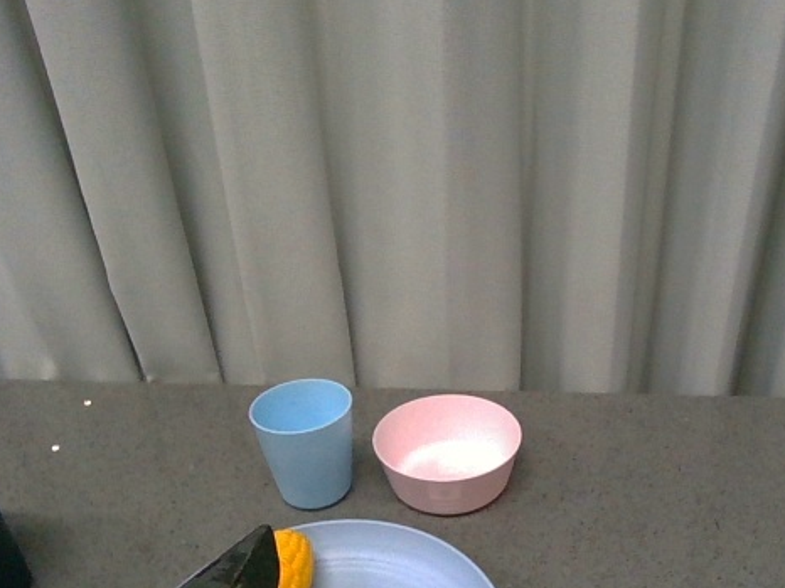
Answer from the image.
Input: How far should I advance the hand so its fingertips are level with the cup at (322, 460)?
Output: 33.5 centimeters
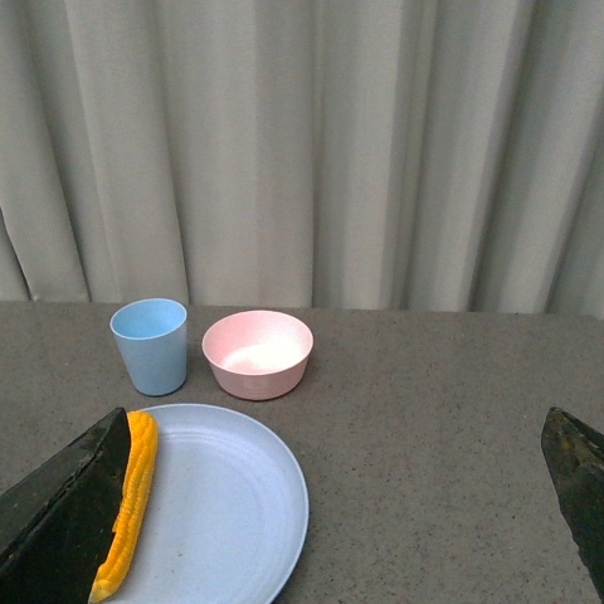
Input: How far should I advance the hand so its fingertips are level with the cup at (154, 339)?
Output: 32.7 centimeters
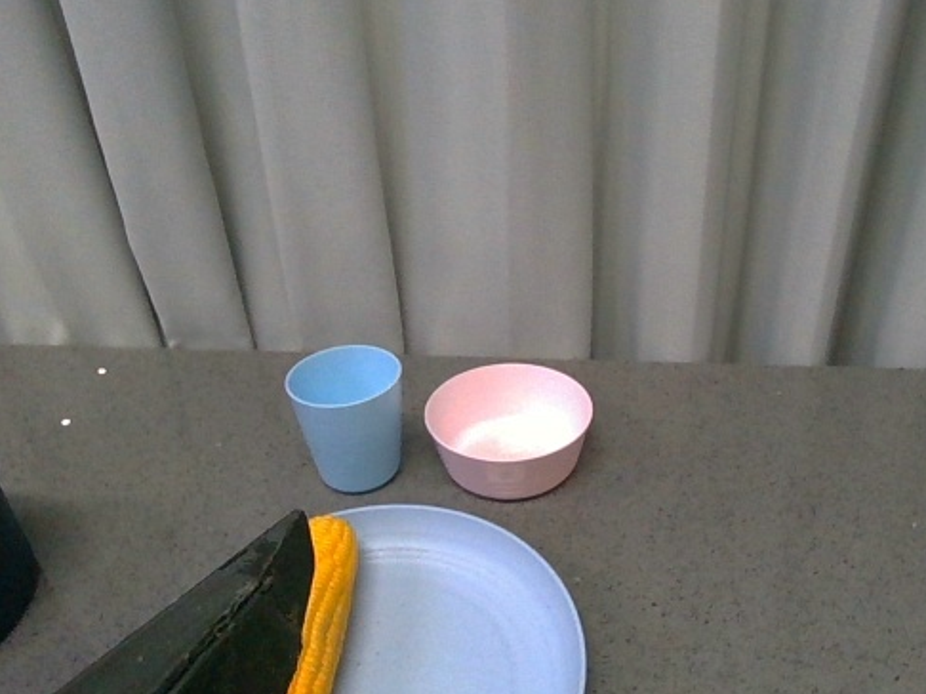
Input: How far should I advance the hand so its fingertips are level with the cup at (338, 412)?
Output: 32.5 centimeters
